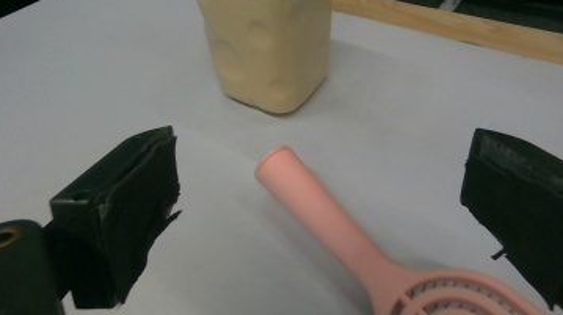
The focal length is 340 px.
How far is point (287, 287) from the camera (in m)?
0.20
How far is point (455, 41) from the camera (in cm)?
35.1
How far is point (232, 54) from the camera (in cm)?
25.7
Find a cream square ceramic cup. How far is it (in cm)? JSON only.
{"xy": [267, 25], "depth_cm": 22.3}
